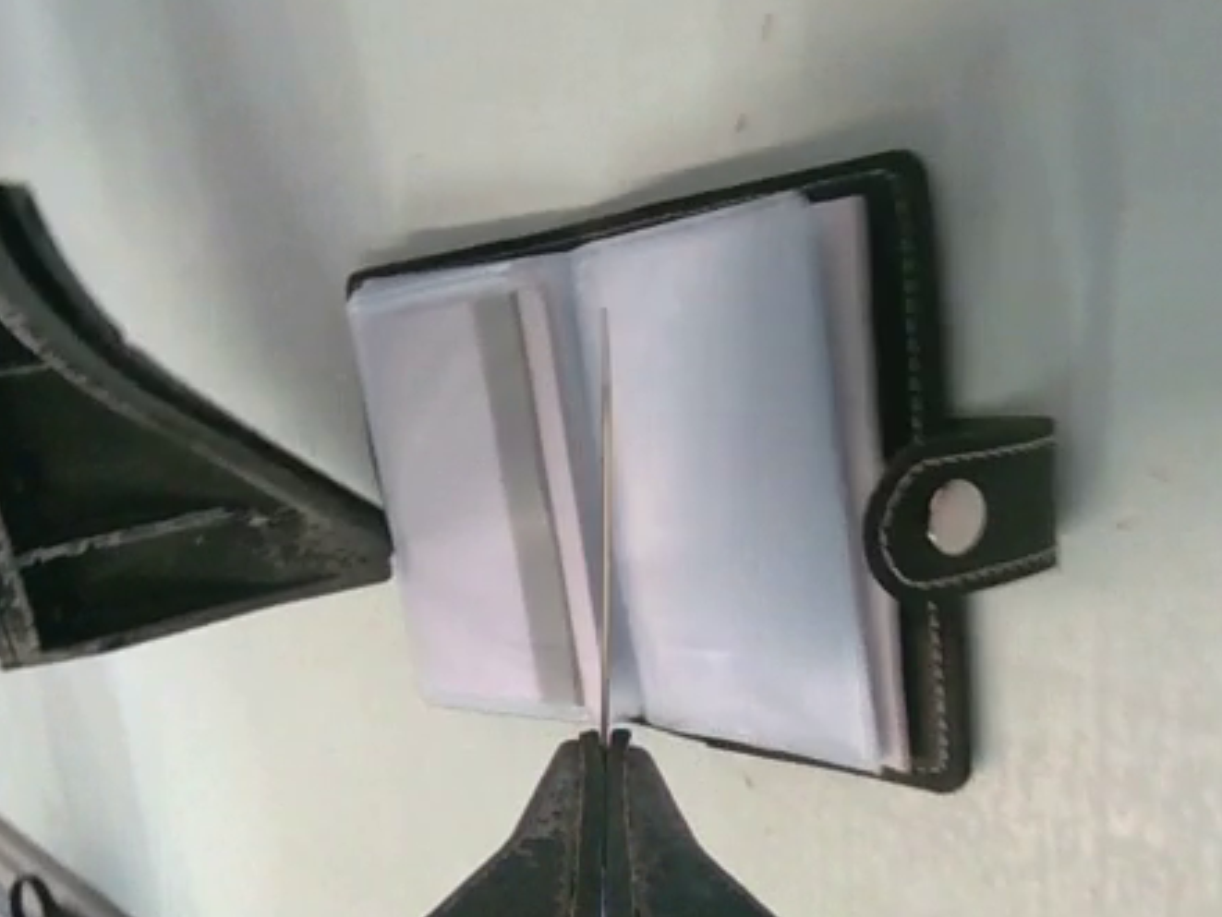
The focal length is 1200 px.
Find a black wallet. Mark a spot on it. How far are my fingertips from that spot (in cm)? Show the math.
Where the fingertips would meet: at (604, 770), depth ≈ 14.9 cm
Black wallet: at (644, 289), depth ≈ 21.1 cm
Ahead = object depth - fingertip depth = 21.1 - 14.9 = 6.2 cm
Right of the fingertips ≈ 0.6 cm
Down from the fingertips ≈ -7.8 cm
Straight-line distance = √(ahead² + right² + down²) = √(6.2² + 0.6² + (-7.8)²) = 10.0 cm
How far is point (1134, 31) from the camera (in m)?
0.156
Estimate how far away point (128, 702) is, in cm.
47.7
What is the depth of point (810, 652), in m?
0.208
